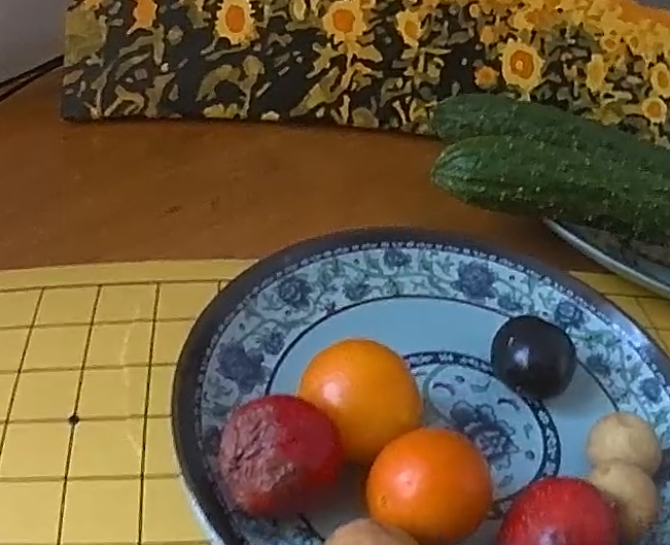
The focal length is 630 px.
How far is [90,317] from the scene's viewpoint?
220 millimetres

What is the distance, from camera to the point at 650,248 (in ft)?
1.013

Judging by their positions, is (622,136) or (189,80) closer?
(622,136)

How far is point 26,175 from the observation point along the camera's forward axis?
0.311 meters

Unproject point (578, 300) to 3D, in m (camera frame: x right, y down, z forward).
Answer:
(0.096, 0.008, 0.236)

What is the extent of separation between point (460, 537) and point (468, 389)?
0.231ft

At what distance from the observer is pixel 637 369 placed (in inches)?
8.41

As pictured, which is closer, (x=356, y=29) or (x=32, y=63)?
(x=356, y=29)

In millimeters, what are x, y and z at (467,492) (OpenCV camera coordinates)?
(32, 52, 141)

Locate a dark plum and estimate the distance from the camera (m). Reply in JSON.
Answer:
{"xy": [532, 355], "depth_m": 0.194}

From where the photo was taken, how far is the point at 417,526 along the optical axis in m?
0.137

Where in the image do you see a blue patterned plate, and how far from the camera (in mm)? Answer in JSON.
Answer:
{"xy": [292, 331], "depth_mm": 214}

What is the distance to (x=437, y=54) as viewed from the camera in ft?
1.197

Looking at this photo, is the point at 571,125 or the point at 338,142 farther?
the point at 338,142

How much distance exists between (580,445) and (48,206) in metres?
0.258

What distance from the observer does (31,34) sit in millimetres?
393

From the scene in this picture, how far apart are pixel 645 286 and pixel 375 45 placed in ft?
0.676

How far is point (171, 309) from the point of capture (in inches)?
8.96

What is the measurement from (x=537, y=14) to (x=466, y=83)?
0.218 ft
